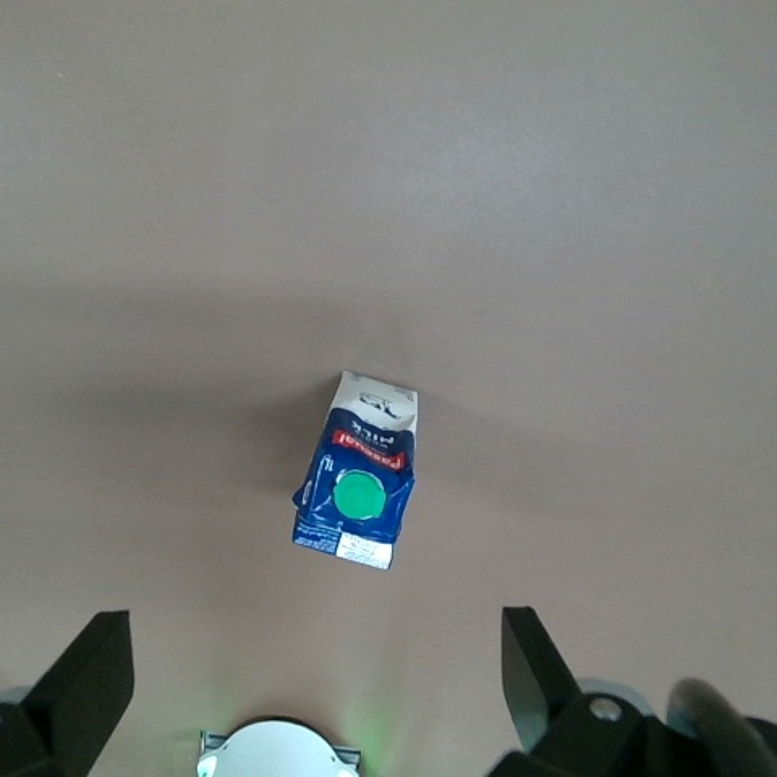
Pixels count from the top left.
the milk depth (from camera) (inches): 16.5
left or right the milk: right
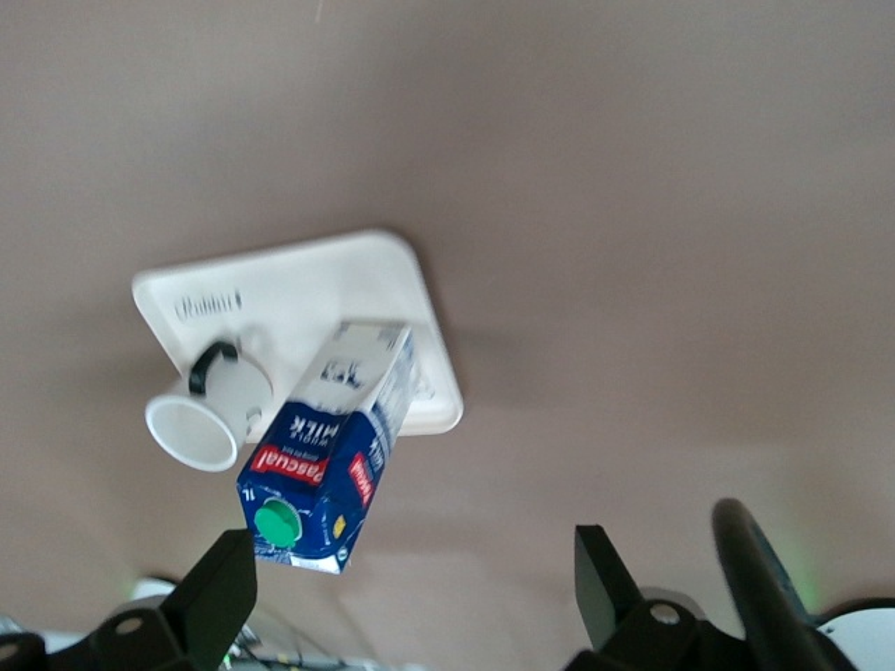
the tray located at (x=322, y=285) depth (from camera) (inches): 19.7
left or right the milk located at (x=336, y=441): left
